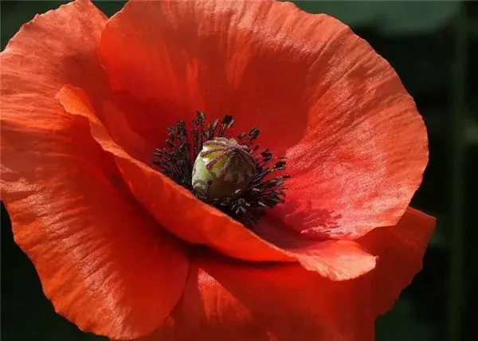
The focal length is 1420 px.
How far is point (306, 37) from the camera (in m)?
0.246
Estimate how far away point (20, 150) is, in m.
0.216
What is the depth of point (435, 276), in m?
0.317
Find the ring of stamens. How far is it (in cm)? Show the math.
Location: (247, 153)
Endpoints: (169, 134), (284, 197)
Span in the image = sqrt((284 - 169)^2 + (197 - 134)^2) = 131 px
Real span ≈ 2.3 cm
Distance = focal length * real span / span in the image = 1420 * 2.3 / 131 = 24.9 cm
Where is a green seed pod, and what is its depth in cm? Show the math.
Location: (222, 169)
Endpoints: (196, 193), (246, 146)
Span in the image = sqrt((246 - 196)^2 + (193 - 146)^2) = 69 px
Real span ≈ 1.1 cm
Distance = focal length * real span / span in the image = 1420 * 1.1 / 69 = 22.6 cm
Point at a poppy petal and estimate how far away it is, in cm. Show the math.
Location: (213, 220)
Endpoints: (57, 96), (354, 277)
Span in the image = sqrt((354 - 57)^2 + (277 - 96)^2) = 348 px
Real span ≈ 5.2 cm
Distance = focal length * real span / span in the image = 1420 * 5.2 / 348 = 21.2 cm
